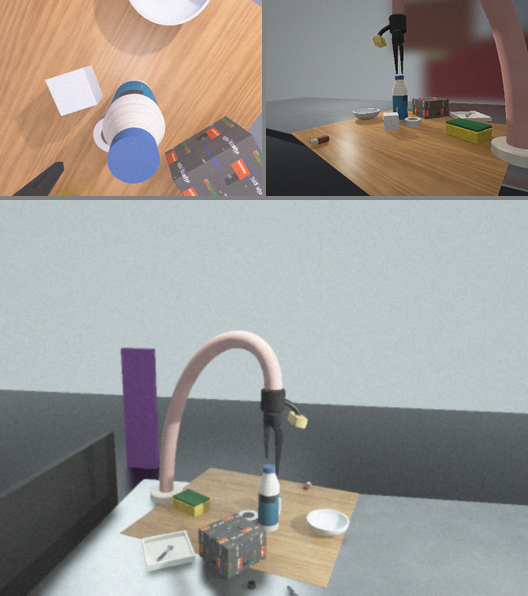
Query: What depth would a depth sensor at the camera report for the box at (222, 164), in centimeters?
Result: 21.3 centimeters.
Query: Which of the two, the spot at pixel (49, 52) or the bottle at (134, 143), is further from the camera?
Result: The spot at pixel (49, 52).
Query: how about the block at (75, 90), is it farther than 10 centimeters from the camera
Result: Yes.
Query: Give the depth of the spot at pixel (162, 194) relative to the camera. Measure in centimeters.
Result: 29.9 centimeters.
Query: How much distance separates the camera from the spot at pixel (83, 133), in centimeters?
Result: 27.8 centimeters.
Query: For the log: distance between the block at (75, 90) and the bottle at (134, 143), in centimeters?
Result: 13.2 centimeters.
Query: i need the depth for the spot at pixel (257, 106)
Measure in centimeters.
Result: 26.4 centimeters.
